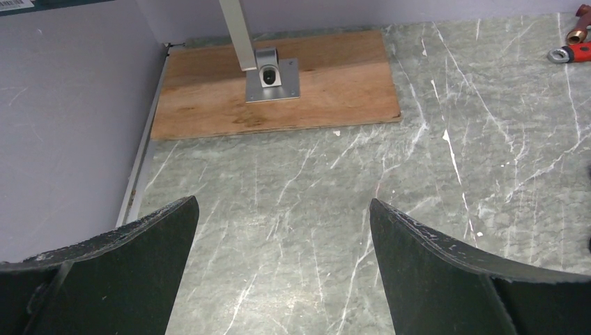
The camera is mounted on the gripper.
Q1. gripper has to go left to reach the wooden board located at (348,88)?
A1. no

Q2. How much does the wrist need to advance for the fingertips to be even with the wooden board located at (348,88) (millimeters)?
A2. 376

